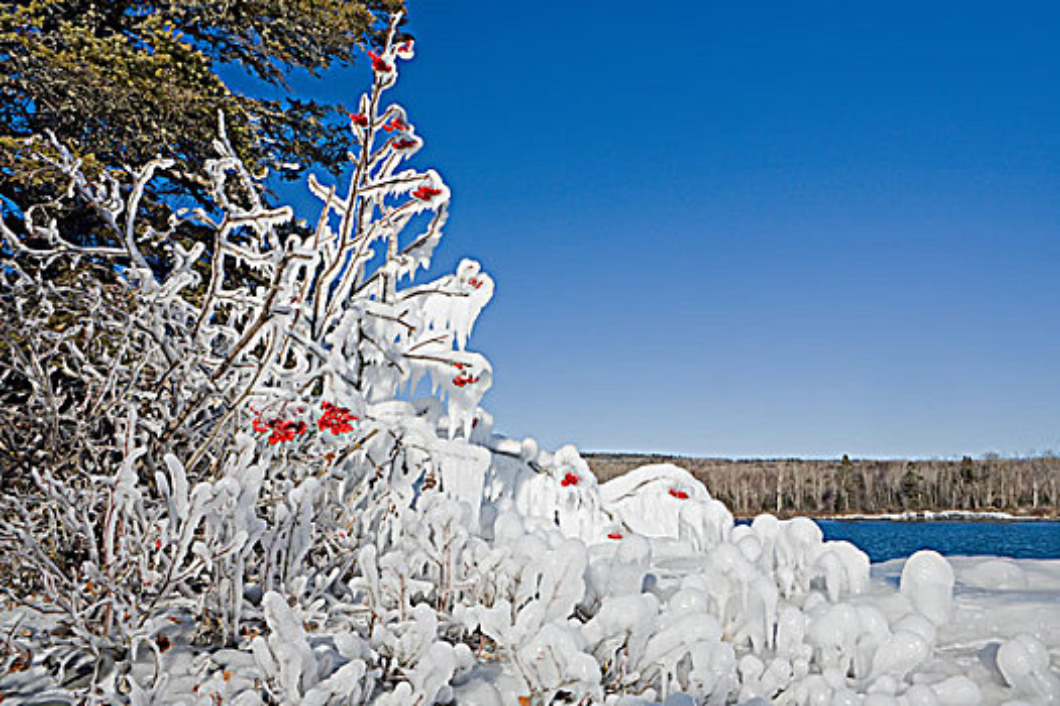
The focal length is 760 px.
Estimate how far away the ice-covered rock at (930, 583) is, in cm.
250.6
